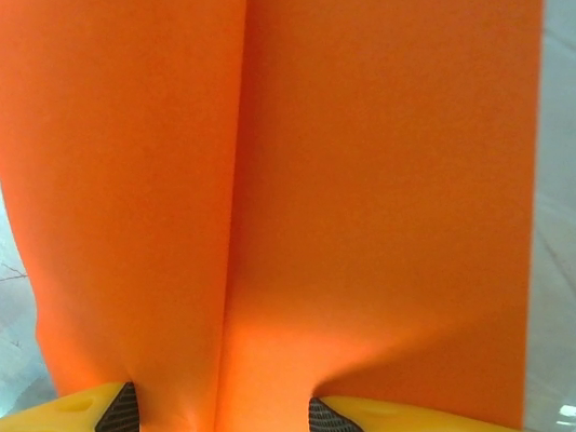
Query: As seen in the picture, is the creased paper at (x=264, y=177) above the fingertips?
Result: Yes.
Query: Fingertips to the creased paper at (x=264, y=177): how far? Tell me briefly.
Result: Measured at the fingertips, my distance to the creased paper at (x=264, y=177) is 0.056 m.
